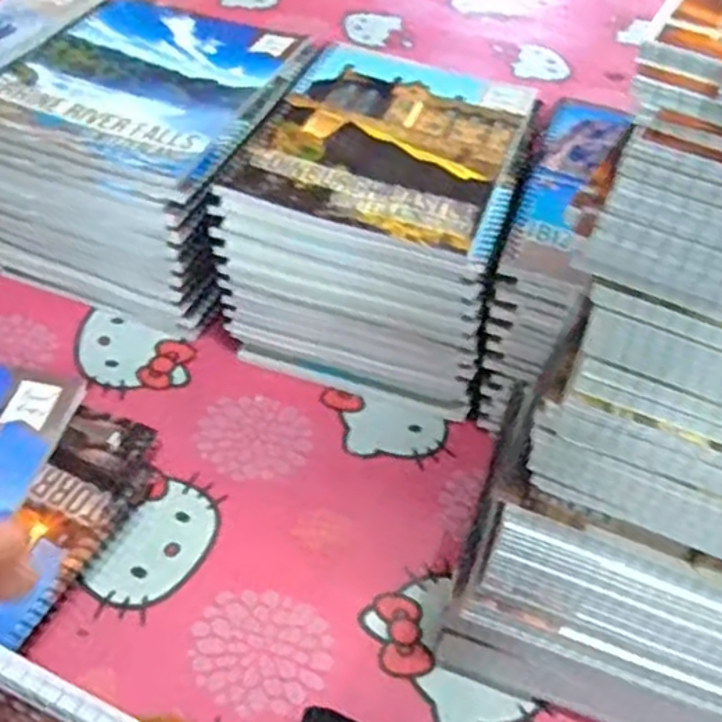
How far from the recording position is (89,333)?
55.2 centimetres

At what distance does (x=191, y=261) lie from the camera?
20.25 inches

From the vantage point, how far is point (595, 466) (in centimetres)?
32.2

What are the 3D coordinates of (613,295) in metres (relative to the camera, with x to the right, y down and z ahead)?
(0.079, -0.020, 0.276)

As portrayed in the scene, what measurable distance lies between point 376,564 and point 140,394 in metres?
0.176

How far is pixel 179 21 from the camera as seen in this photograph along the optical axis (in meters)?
0.605

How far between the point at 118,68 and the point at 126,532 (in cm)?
29.7

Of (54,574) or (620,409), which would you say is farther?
(54,574)

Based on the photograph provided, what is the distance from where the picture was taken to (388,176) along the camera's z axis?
502mm

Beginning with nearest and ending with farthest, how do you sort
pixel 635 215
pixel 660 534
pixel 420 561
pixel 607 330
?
pixel 635 215
pixel 607 330
pixel 660 534
pixel 420 561

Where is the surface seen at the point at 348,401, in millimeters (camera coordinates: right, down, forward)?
(-8, 25, 534)

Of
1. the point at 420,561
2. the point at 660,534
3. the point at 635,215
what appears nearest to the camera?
the point at 635,215

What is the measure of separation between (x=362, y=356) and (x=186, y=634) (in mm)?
194

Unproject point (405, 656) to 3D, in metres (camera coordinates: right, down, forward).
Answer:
(0.021, 0.143, 0.424)

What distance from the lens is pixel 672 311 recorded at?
0.273 meters

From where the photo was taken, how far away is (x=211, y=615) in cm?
42.7

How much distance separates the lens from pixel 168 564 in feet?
1.455

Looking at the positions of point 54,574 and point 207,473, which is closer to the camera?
point 54,574

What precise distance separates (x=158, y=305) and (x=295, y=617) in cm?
21.8

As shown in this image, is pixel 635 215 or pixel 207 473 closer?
pixel 635 215

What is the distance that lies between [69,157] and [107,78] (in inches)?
3.12

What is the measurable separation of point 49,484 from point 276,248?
17.6 cm

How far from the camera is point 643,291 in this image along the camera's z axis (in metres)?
0.275
